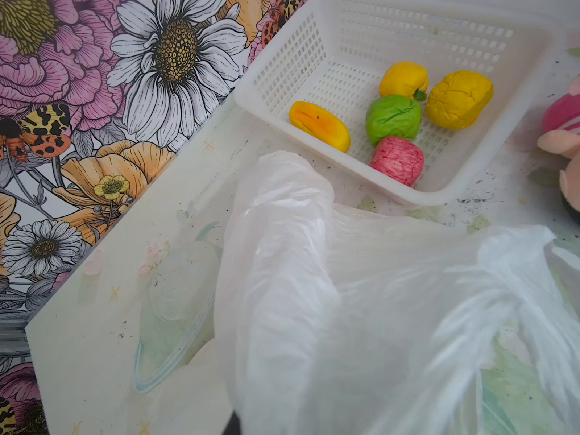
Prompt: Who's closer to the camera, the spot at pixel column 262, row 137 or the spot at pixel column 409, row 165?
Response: The spot at pixel column 409, row 165 is in front.

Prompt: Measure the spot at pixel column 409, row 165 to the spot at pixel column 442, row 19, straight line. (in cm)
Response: 21.3 cm

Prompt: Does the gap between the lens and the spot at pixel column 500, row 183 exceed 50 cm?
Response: no

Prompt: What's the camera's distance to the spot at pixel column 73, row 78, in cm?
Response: It's roughly 35.4 cm from the lens.

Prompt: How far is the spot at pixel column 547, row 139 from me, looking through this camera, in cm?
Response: Close to 31.0 cm.

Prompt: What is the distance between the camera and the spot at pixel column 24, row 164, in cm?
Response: 36.5 cm from the camera.

